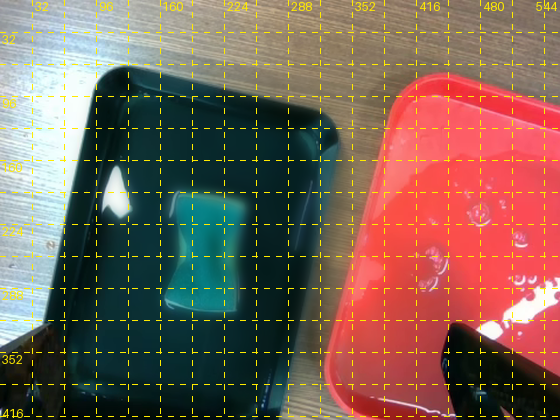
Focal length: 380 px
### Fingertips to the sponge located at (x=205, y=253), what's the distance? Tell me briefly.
My estimate: 20.3cm.

